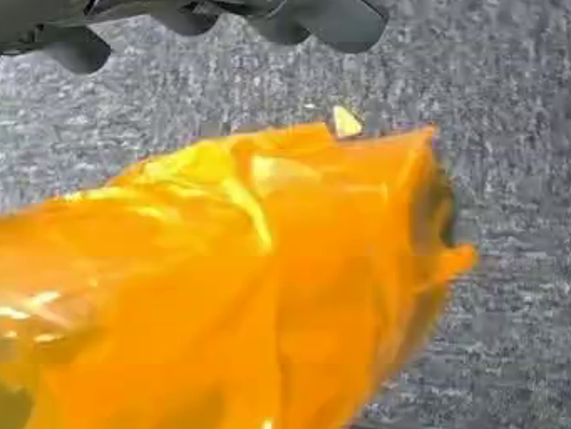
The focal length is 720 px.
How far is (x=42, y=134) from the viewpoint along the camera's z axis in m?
0.757

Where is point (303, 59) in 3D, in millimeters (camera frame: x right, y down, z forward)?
(14, -139, 649)

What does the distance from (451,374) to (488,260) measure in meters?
0.093

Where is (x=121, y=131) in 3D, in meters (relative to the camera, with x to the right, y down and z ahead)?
(-0.169, -0.085, 0.718)

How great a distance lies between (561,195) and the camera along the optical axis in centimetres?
55.8

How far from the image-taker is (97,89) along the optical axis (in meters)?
0.737

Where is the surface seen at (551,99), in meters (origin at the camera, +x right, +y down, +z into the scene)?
(0.199, -0.087, 0.568)

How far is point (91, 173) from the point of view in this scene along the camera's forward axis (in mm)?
725

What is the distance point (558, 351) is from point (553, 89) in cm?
19.5

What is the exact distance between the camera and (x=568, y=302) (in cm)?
55.0

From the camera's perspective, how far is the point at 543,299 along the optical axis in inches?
21.88

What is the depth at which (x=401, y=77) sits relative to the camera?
61.4cm

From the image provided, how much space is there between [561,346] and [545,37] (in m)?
0.233

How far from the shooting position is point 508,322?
56.3 cm

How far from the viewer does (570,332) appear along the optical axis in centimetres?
54.7
